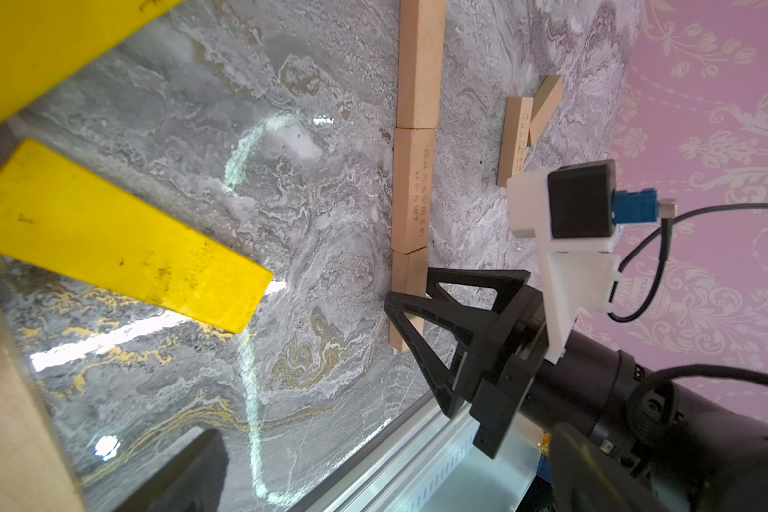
which is deeper the yellow bars located at (x=121, y=248) or the table located at (x=318, y=218) table
Can you measure the stem located at (x=415, y=166) to the yellow bars located at (x=121, y=248)? Give it in millimetres. Roughly is fine. Digits only. 153
I need the width of the stem located at (x=415, y=166). Give it in millimetres. Roughly is fine. Digits only. 27
